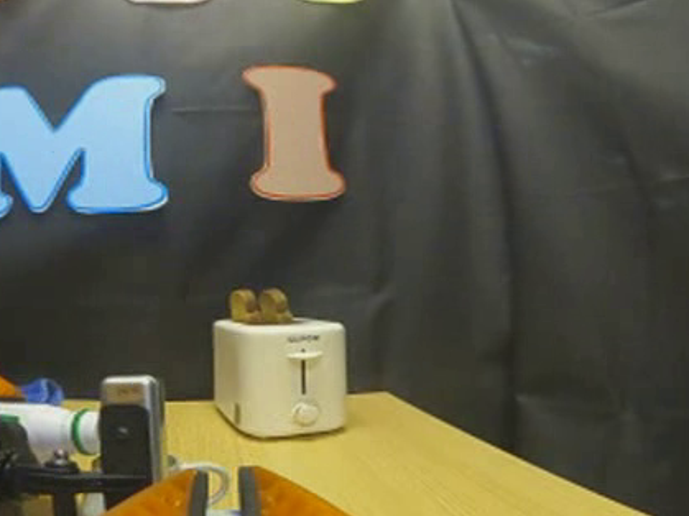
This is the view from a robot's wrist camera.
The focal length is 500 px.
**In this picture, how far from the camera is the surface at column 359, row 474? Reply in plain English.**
Depth: 0.446 meters.

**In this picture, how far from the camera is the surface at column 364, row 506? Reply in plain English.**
Depth: 0.367 meters.

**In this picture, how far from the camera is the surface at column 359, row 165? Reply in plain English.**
Depth: 0.836 meters.

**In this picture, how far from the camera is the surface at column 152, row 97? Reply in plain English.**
Depth: 0.733 meters.

